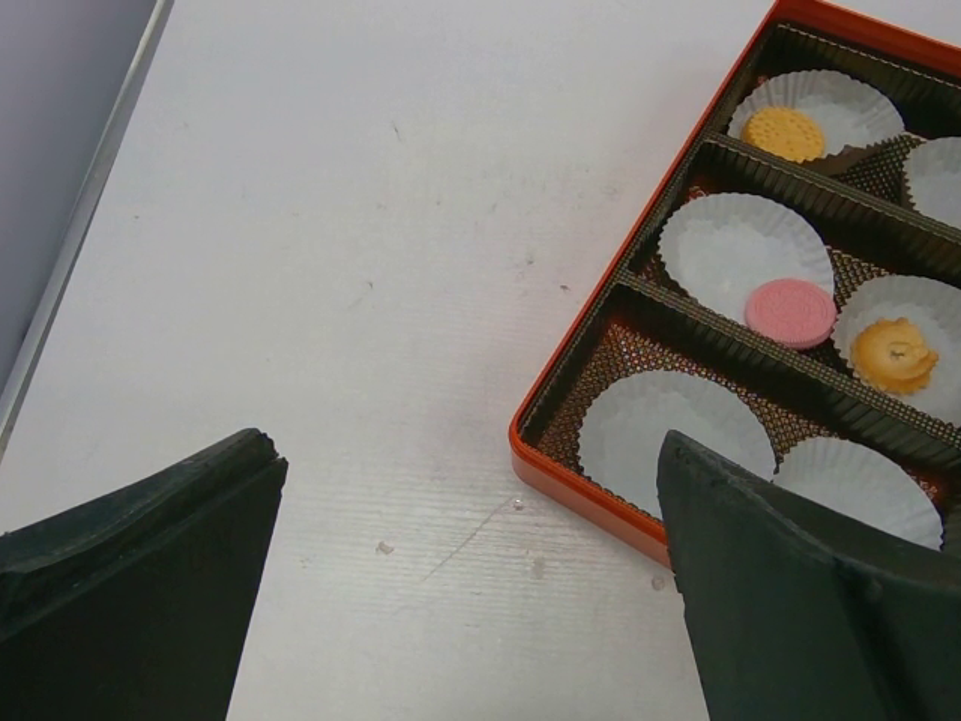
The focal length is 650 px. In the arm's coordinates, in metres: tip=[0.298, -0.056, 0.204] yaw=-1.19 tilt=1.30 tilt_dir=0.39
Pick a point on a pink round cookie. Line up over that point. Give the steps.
Pink round cookie: pixel (790, 311)
Going straight down, the gripper lands at: (496, 558)
Gap right in the image ≈ 0.158 m
Gap up in the image ≈ 0.123 m
Image right, in the arm's axes = (cos(yaw), sin(yaw)) = (cos(-1.19), sin(-1.19)) = (0.372, -0.928)
Image up, in the arm's axes = (-sin(yaw), cos(yaw)) = (0.928, 0.372)
Move = gap right × image right + gap up × image up = 0.158 × (0.372, -0.928) + 0.123 × (0.928, 0.372) = (0.173, -0.101) m
Goal = tip + move = (0.298, -0.056) + (0.173, -0.101) = (0.471, -0.157) m
Distance to move = √(0.173² + (-0.101)²) = 0.200 m
Lined up to begin with (within 0.02 m)? 0.200 ≥ 0.02, so no
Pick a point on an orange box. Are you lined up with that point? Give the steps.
Orange box: pixel (958, 93)
Going straight down, the gripper lands at: (496, 558)
Gap right in the image ≈ 0.265 m
Gap up in the image ≈ 0.247 m
Image right, in the arm's axes = (cos(yaw), sin(yaw)) = (cos(-1.19), sin(-1.19)) = (0.372, -0.928)
Image up, in the arm's axes = (-sin(yaw), cos(yaw)) = (0.928, 0.372)
Move = gap right × image right + gap up × image up = 0.265 × (0.372, -0.928) + 0.247 × (0.928, 0.372) = (0.328, -0.154) m
Goal = tip + move = (0.298, -0.056) + (0.328, -0.154) = (0.626, -0.210) m
Distance to move = √(0.328² + (-0.154)²) = 0.362 m
Lined up (within 0.02 m)? 0.362 ≥ 0.02, so no
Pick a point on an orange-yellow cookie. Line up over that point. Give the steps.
Orange-yellow cookie: pixel (781, 131)
Going straight down, the gripper lands at: (496, 558)
Gap right in the image ≈ 0.173 m
Gap up in the image ≈ 0.244 m
Image right, in the arm's axes = (cos(yaw), sin(yaw)) = (cos(-1.19), sin(-1.19)) = (0.372, -0.928)
Image up, in the arm's axes = (-sin(yaw), cos(yaw)) = (0.928, 0.372)
Move = gap right × image right + gap up × image up = 0.173 × (0.372, -0.928) + 0.244 × (0.928, 0.372) = (0.291, -0.070) m
Goal = tip + move = (0.298, -0.056) + (0.291, -0.070) = (0.589, -0.126) m
Distance to move = √(0.291² + (-0.070)²) = 0.299 m
Lined up to begin with (within 0.02 m)? 0.299 ≥ 0.02, so no
